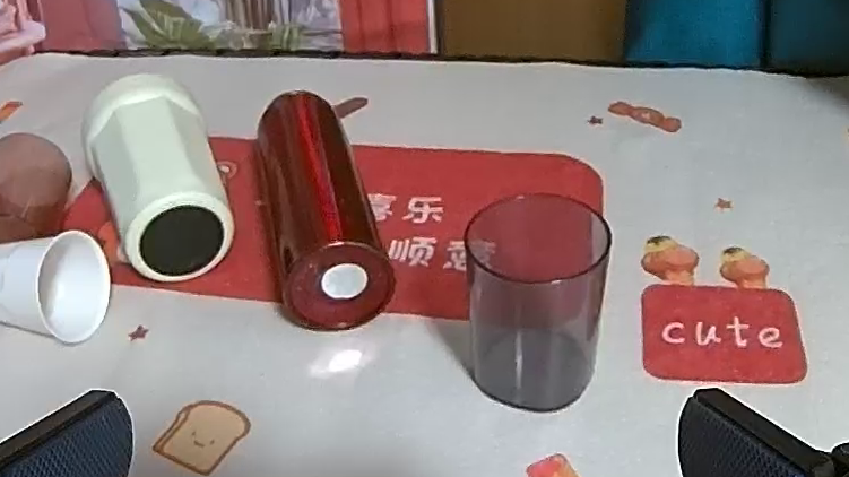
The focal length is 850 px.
Q: From the camera's spot, on which side of the dark translucent cup at column 535, row 251 should I tell someone to look for the red tumbler, right or left?
A: left
Q: For a person facing the camera, which one is on their right, the dark translucent cup at column 535, row 251 or the small white cup at column 51, row 286?
A: the small white cup
Q: If a text caption were centered exactly between the small white cup at column 51, row 286 and the red tumbler, on which side of the caption would the red tumbler be: left or right?
A: right
